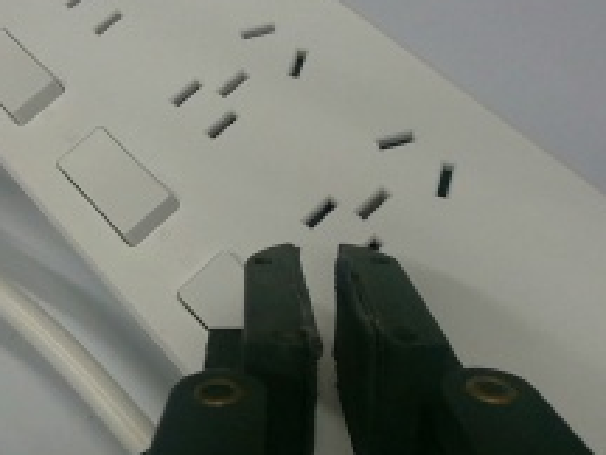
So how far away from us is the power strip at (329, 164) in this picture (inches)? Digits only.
5.1
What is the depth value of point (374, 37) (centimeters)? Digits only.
14.3
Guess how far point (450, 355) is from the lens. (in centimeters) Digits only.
7.5
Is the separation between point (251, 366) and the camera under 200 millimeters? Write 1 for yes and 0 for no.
1
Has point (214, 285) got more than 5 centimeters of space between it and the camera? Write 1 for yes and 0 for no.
1
